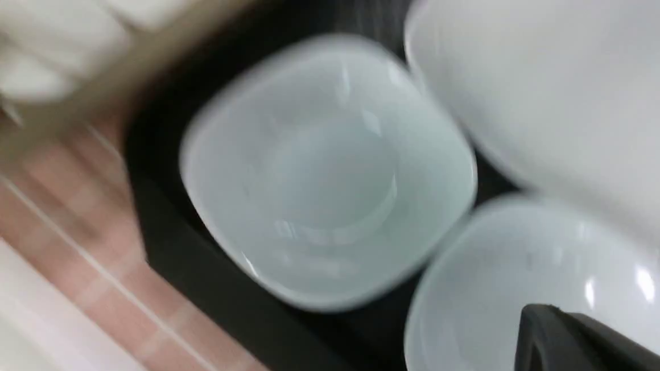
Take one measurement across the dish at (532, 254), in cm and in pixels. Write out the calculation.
Physical size ≈ 14.1 cm
Edge pixels: (405, 339), (650, 252)
Size in the image = √((650 - 405)² + (339 - 252)²) = 260 px
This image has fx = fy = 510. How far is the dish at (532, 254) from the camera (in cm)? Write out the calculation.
Depth = focal length × physical size / size in the image = 510 × 14.1 / 260 = 27.7 cm
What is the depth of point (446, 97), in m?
0.276
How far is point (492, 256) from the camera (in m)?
0.268
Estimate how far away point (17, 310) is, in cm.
23.9
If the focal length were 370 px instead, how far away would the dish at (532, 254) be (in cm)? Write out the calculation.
Depth = focal length × physical size / size in the image = 370 × 14.1 / 260 = 20.1 cm
